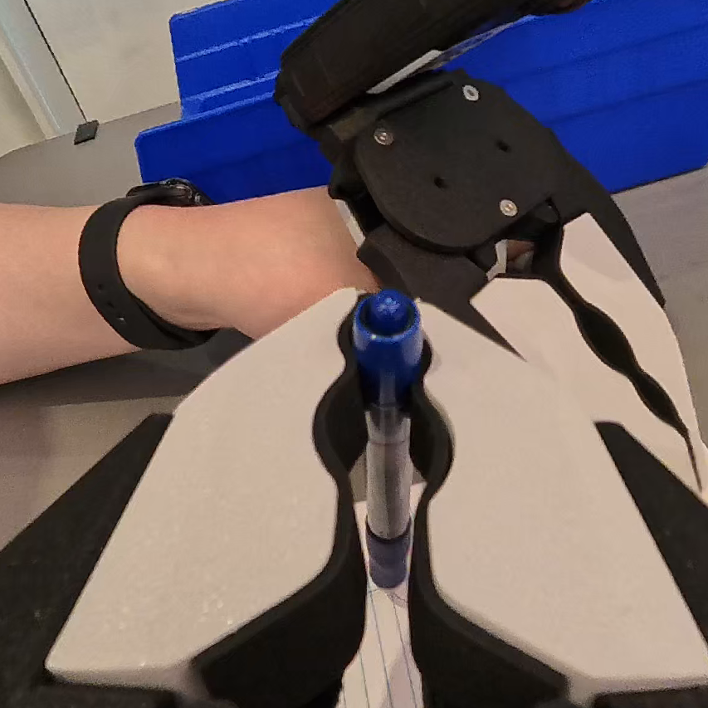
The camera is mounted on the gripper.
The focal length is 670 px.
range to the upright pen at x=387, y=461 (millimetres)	125
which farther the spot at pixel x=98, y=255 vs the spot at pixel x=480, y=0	spot at pixel x=98, y=255
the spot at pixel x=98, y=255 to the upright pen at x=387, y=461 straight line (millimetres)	171
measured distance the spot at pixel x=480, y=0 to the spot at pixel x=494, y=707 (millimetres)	138
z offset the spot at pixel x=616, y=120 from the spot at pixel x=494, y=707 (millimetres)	246
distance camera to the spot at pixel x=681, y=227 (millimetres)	312
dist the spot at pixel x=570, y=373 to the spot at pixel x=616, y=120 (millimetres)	185
